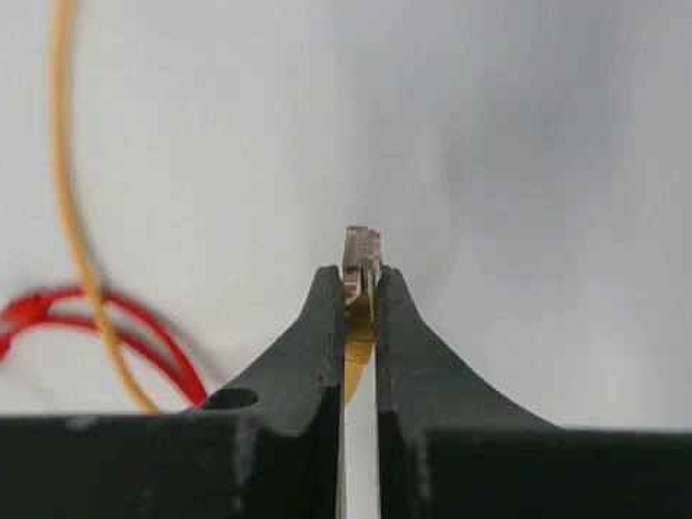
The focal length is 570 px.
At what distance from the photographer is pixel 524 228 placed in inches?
7.60

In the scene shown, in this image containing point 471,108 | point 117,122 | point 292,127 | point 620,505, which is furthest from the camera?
point 117,122

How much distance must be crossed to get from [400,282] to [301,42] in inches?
5.39

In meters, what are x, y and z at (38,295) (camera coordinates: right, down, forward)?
(-0.173, 0.021, 0.323)

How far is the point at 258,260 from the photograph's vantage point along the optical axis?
0.805 feet

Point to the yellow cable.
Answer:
[61, 144]

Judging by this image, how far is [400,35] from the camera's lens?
20.5 cm

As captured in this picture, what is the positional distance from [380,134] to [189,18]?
0.103 metres

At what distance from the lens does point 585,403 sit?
0.625 feet

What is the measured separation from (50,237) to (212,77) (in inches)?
5.51

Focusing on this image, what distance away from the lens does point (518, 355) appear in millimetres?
199

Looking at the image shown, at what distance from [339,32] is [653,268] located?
0.138 metres

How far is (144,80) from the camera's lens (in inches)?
10.33

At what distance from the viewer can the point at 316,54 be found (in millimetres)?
221

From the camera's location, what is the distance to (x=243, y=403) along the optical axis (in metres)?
0.070

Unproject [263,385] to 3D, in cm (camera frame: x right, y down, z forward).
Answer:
(-1.1, 1.7, 7.6)

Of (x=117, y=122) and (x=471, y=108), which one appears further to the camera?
(x=117, y=122)
